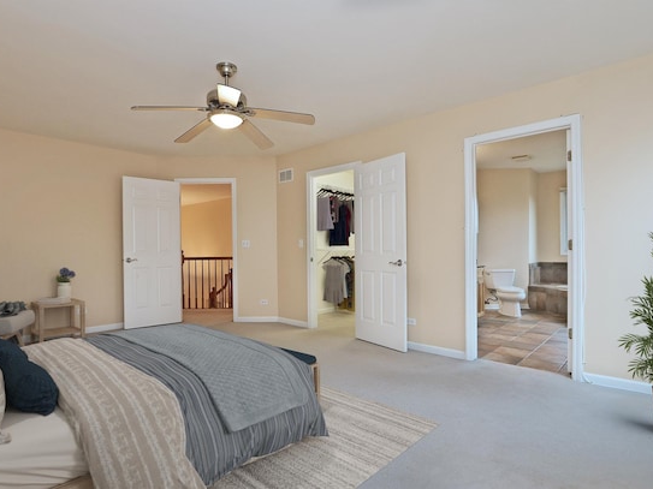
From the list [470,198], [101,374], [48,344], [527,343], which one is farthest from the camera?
[527,343]

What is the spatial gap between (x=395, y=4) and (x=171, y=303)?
4792 millimetres

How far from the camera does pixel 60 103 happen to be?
138 inches

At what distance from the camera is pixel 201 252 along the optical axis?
423 inches

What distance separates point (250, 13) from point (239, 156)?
3.51 metres

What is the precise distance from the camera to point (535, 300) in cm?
678

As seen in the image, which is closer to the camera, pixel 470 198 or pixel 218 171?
pixel 470 198

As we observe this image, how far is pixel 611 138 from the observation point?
3.09 meters

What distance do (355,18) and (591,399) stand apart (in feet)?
9.97

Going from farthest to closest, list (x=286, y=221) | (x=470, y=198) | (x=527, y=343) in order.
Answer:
1. (x=286, y=221)
2. (x=527, y=343)
3. (x=470, y=198)

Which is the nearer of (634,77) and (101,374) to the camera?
(101,374)

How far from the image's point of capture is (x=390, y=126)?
14.4 feet

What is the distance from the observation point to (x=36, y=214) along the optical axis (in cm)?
449

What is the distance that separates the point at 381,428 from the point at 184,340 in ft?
4.33

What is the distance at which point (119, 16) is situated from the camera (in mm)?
2221

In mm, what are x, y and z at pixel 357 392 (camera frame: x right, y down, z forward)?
(233, 1121, 2954)

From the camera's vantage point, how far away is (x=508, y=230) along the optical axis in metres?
7.03

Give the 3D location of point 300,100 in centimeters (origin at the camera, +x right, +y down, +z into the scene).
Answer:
(-25, -133, 357)

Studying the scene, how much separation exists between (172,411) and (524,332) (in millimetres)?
4701

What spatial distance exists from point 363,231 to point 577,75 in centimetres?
242

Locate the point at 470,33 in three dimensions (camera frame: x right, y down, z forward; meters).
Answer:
(0.93, -1.36, 2.54)

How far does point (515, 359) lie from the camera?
382cm

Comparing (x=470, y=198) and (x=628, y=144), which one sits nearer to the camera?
(x=628, y=144)
